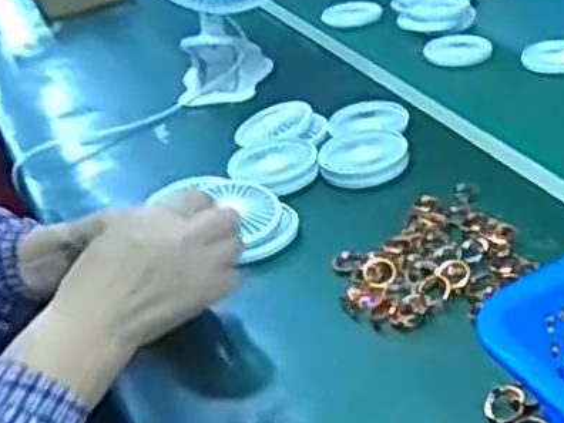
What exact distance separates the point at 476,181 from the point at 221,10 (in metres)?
0.456

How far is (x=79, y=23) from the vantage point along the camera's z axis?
1.521 meters

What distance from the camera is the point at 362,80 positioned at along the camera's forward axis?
116.7 cm

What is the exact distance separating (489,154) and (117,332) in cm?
41.6

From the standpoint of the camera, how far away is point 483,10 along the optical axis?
4.053ft

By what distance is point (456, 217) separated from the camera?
777mm

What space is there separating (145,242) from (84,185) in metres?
0.469

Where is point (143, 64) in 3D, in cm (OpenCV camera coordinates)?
(-20.2, -22.3, 143.1)

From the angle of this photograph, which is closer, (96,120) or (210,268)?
(210,268)

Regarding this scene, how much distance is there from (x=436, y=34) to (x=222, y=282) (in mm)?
680

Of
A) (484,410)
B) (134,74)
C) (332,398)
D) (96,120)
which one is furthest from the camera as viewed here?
(134,74)

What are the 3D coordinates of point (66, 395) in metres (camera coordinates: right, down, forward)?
(-0.123, 0.109, 0.560)

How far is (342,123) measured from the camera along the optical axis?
0.970 metres

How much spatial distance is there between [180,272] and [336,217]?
27.1 centimetres

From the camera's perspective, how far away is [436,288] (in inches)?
27.41

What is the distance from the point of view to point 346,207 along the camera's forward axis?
85.7 cm

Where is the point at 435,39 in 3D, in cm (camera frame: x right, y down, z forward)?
(20.4, -23.1, 116.8)

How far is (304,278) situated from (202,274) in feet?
0.606

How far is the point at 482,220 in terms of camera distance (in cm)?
76.2

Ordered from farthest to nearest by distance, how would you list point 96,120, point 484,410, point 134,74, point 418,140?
1. point 134,74
2. point 96,120
3. point 418,140
4. point 484,410

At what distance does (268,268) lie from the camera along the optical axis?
0.800 meters

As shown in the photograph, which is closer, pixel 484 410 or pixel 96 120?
pixel 484 410

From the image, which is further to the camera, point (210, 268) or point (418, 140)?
point (418, 140)
